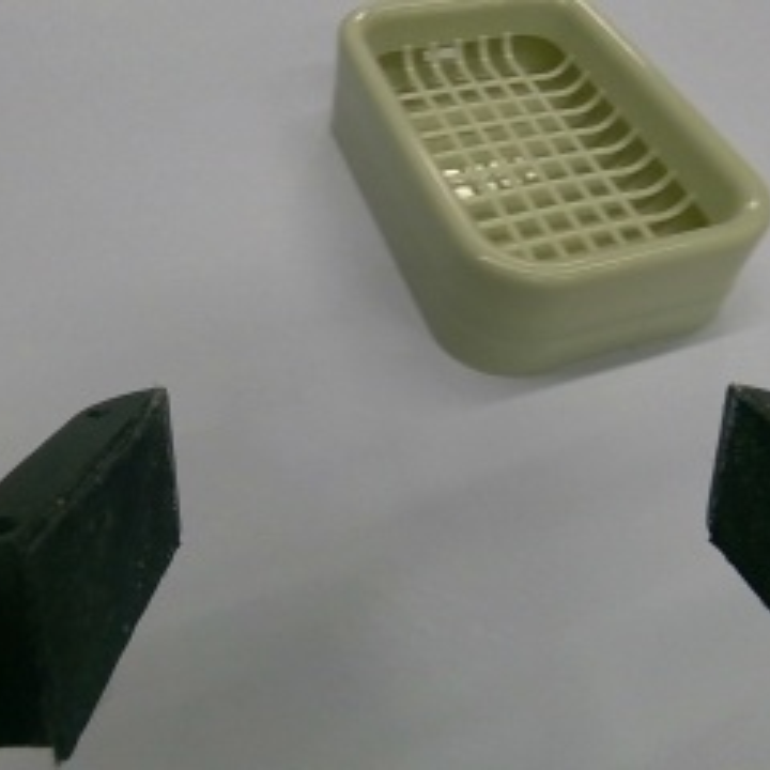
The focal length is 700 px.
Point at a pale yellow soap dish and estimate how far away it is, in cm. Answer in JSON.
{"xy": [569, 200], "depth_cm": 19.6}
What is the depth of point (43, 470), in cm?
7.4
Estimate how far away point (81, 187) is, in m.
0.20
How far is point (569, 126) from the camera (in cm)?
21.5
